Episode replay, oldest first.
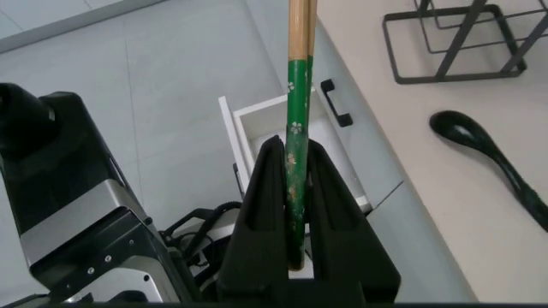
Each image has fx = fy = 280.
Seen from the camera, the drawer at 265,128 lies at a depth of 794 millimetres.
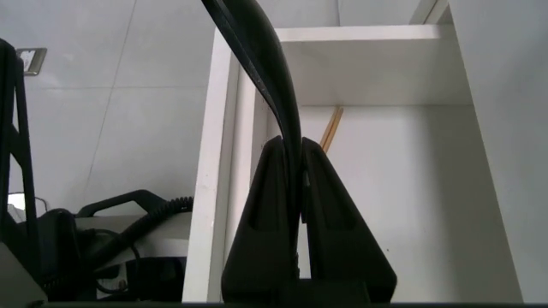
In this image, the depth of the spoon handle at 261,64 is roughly 91 millimetres.
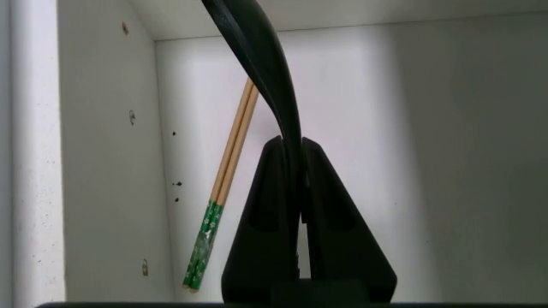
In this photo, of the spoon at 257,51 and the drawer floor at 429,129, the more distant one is the drawer floor.
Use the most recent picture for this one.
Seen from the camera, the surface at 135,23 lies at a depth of 210 millimetres.
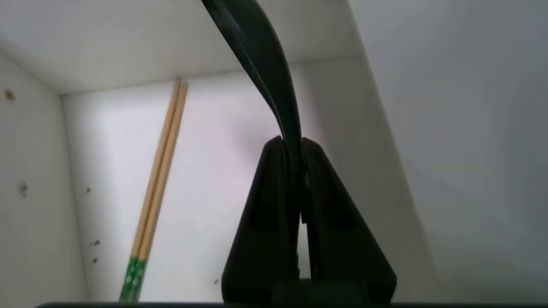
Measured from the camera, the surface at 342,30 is 252 millimetres away.
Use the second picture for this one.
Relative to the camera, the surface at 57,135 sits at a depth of 906 millimetres.
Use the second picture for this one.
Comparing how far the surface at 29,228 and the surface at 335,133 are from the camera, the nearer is the surface at 29,228.
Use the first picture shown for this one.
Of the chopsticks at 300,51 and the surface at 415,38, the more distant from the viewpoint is the surface at 415,38.
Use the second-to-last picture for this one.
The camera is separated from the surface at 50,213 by 105 millimetres.
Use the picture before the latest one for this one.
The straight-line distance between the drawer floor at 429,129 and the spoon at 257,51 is 226 millimetres.
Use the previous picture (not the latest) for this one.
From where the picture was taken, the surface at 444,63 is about 264 millimetres away.
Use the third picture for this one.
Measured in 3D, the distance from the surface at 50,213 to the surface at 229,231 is 147 millimetres.
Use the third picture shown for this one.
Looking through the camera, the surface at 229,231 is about 238 millimetres away.
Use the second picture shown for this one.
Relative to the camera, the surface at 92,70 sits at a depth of 972 millimetres.
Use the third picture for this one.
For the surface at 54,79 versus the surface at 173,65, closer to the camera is the surface at 54,79.
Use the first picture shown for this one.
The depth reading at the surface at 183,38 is 1514 millimetres.
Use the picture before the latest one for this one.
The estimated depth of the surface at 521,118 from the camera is 256 millimetres.
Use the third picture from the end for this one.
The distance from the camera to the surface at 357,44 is 290 millimetres.
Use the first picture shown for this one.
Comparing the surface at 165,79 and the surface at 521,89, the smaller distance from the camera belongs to the surface at 521,89.
